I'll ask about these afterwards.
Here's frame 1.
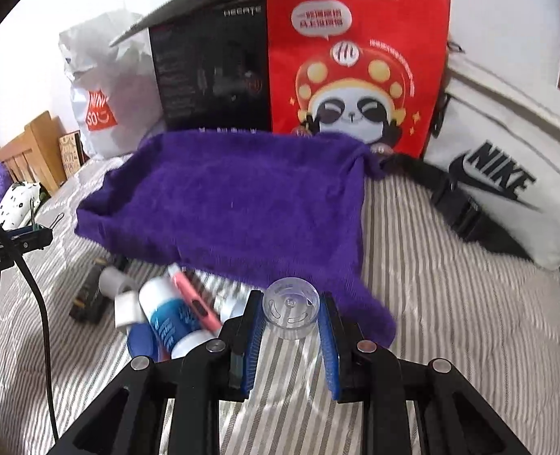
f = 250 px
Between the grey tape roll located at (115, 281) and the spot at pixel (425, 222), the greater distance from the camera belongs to the spot at pixel (425, 222).
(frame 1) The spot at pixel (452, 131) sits 25.4cm from the camera.
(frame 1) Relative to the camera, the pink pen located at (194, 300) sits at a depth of 18.7cm.
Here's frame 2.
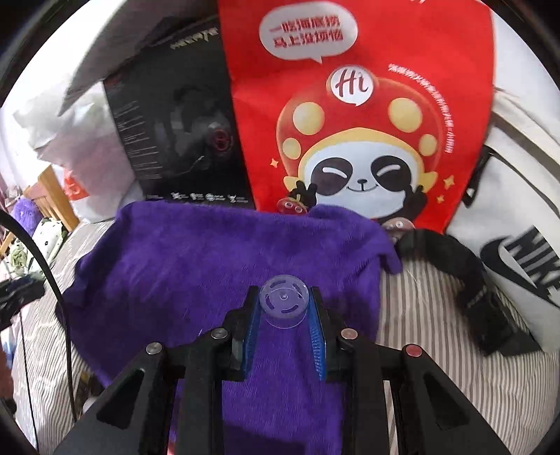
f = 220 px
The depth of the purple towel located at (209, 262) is 21.6cm.
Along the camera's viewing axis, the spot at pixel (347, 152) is 16.7cm out.
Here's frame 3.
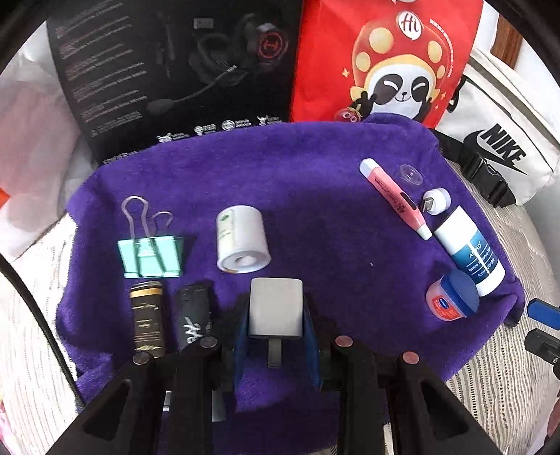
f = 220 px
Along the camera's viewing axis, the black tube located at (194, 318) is 10.9cm out.
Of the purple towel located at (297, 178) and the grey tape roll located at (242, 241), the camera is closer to the grey tape roll.
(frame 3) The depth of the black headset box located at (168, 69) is 13.1cm.
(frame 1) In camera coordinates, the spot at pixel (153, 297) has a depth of 16.8cm.
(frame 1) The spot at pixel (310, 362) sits 16.2cm from the camera.
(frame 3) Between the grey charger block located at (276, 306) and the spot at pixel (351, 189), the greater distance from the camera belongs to the spot at pixel (351, 189).
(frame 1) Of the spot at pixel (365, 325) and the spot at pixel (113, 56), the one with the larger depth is the spot at pixel (113, 56).
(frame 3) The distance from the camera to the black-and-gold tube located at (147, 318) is 10.6cm.
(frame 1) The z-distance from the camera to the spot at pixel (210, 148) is 35.8cm.
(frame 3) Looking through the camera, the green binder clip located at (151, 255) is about 12.2cm away.
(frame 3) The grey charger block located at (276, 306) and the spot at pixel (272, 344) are 2.0cm apart.
